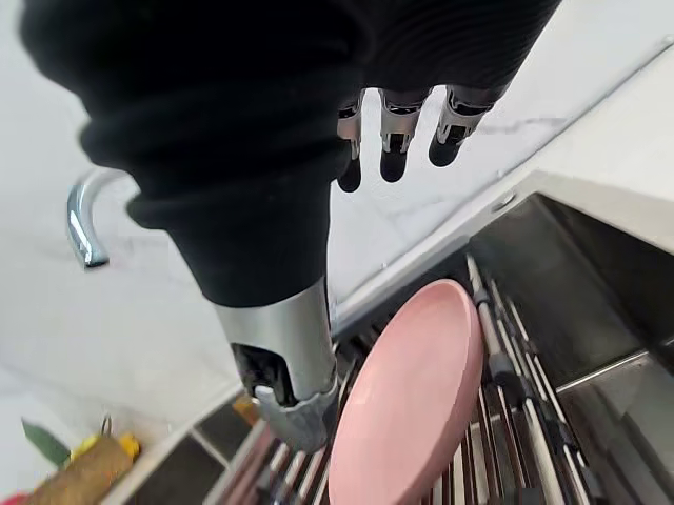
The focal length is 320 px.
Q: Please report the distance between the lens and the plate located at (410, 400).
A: 276 millimeters
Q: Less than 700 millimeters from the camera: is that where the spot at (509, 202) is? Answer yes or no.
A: yes
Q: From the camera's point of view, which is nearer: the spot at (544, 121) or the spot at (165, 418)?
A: the spot at (544, 121)
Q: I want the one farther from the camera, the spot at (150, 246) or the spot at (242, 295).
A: the spot at (150, 246)
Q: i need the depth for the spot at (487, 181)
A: 471 millimeters
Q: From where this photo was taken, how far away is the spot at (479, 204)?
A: 470 millimeters
